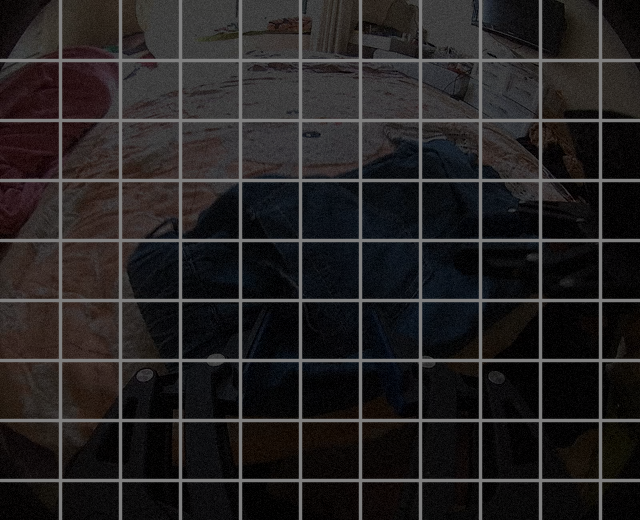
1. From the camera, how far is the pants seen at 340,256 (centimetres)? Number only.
14.3
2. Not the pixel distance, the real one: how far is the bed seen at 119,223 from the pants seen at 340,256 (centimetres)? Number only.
22.0
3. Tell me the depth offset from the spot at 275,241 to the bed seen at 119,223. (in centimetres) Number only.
6.3
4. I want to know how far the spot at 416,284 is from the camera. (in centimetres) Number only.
15.6
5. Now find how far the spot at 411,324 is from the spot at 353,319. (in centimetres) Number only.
4.0
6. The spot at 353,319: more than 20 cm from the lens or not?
Nope.
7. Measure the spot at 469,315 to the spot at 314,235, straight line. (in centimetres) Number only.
11.7
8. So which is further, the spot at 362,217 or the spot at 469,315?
spot at 362,217
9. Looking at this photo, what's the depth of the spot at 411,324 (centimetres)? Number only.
13.4
